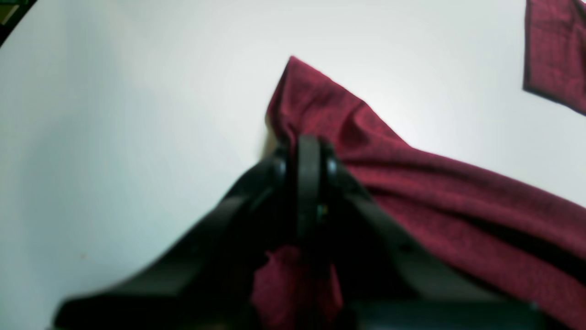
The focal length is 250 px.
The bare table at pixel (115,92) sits one hundred thirty-five millimetres from the camera.
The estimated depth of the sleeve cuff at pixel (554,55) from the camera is one hundred thirty-nine millimetres.
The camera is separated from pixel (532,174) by one hundred nineteen millimetres.
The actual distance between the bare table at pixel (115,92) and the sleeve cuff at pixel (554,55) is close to two hundred forty-eight millimetres.
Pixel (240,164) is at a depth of one hundred twenty-three millimetres.
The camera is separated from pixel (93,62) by one hundred forty-one millimetres.
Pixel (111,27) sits one hundred forty-eight millimetres from the camera.
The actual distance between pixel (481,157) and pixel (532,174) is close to twenty-five millimetres.
